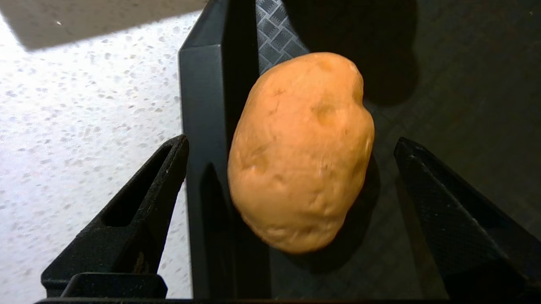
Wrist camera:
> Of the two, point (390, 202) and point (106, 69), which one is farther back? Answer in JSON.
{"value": "point (106, 69)"}
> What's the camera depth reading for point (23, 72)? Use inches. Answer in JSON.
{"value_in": 8.1}
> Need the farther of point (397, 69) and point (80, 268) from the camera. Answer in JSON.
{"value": "point (397, 69)"}
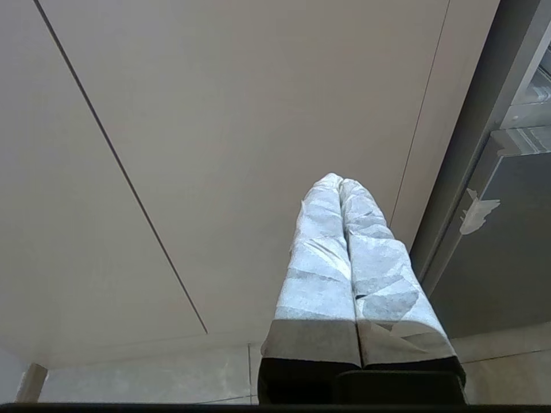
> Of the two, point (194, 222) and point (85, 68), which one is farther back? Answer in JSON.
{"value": "point (194, 222)"}
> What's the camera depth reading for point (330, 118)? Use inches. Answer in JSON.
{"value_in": 21.7}
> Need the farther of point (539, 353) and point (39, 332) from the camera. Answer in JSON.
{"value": "point (539, 353)"}
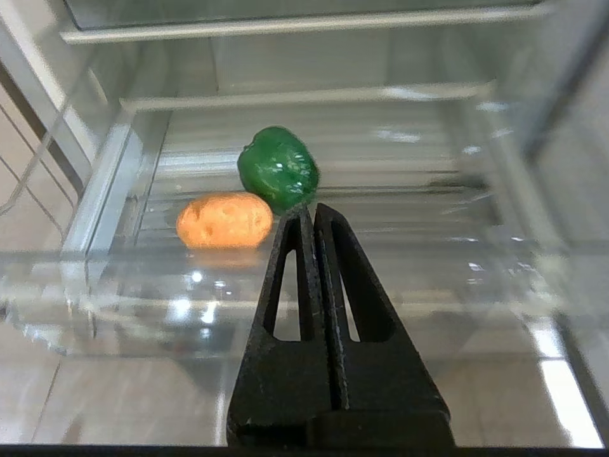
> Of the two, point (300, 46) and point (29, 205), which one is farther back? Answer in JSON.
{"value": "point (300, 46)"}
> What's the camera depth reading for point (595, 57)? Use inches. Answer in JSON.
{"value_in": 13.4}
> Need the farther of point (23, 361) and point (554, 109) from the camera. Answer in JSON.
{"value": "point (23, 361)"}
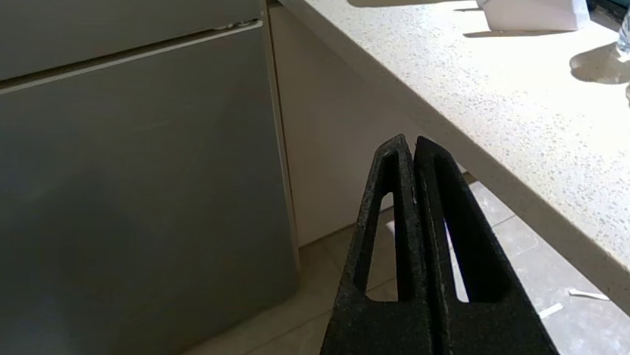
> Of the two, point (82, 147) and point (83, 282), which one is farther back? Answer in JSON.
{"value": "point (83, 282)"}
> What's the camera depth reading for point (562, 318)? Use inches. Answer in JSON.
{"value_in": 48.7}
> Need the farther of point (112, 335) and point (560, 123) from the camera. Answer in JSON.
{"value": "point (112, 335)"}
